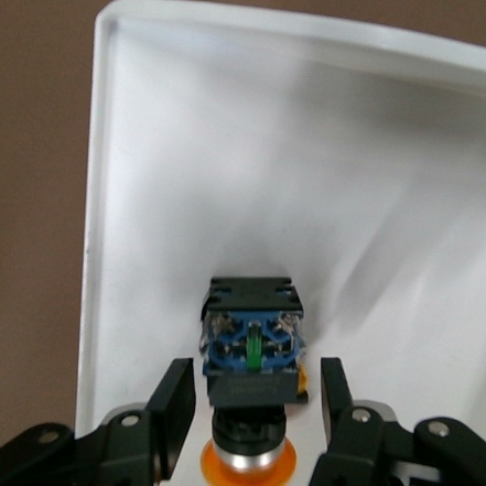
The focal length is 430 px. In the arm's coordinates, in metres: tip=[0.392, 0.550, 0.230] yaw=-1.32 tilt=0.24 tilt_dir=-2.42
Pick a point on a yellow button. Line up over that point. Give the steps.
Yellow button: pixel (249, 359)
Where the gripper would land: (256, 378)
Gap right in the image ≈ -0.002 m
Gap up in the image ≈ 0.013 m
Image right, in the arm's axes = (cos(yaw), sin(yaw)) = (cos(-1.32), sin(-1.32)) = (0.248, -0.969)
Image up, in the arm's axes = (-sin(yaw), cos(yaw)) = (0.969, 0.248)
Move = gap right · image right + gap up · image up = -0.002 · (0.248, -0.969) + 0.013 · (0.969, 0.248) = (0.012, 0.005) m
Goal = tip + move = (0.392, 0.550) + (0.012, 0.005) = (0.404, 0.555) m
Length of the move = √(0.012² + 0.005²) = 0.013 m
Lined up to begin with (within 0.02 m)? 0.013 < 0.02, so yes
